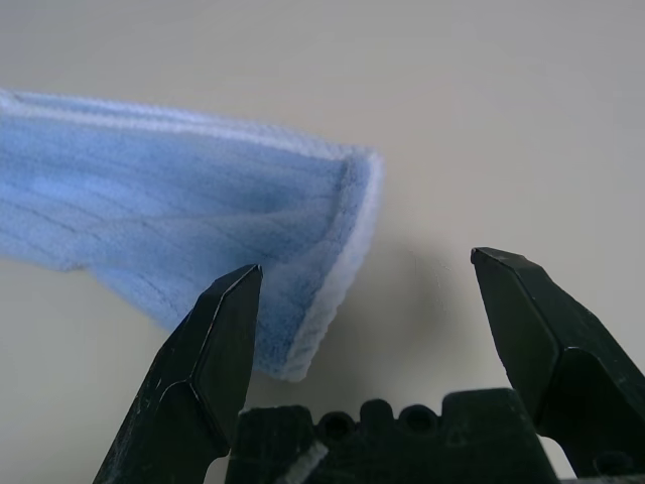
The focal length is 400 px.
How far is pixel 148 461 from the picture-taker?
63 mm

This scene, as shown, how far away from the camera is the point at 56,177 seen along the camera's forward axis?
0.651 feet

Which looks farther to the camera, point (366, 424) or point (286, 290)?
point (286, 290)

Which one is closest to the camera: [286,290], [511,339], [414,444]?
[414,444]

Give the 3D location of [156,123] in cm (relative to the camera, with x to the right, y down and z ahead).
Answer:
(-8.1, -6.0, 20.0)

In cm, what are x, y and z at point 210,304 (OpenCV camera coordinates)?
(-2.6, 1.5, 9.6)

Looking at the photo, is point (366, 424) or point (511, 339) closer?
point (366, 424)

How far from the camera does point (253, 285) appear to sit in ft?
0.39

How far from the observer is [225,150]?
19.0 cm

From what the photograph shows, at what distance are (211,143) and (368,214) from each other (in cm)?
8.6

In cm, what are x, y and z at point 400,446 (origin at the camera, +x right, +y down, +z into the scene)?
(1.3, 3.2, 6.1)

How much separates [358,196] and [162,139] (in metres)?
0.10

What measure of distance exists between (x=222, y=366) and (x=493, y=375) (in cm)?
10.9

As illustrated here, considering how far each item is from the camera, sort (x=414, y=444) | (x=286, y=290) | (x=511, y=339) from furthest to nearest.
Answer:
(x=286, y=290)
(x=511, y=339)
(x=414, y=444)

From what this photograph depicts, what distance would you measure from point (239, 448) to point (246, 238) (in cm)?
10.9

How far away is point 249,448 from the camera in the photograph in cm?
6.3

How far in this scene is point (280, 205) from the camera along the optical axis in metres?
0.17

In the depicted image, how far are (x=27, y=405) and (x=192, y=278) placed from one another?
8.6cm

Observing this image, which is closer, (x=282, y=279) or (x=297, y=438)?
(x=297, y=438)

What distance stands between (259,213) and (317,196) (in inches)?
1.02

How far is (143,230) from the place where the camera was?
0.17m

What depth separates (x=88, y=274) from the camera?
176mm

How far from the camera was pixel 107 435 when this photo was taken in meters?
0.15
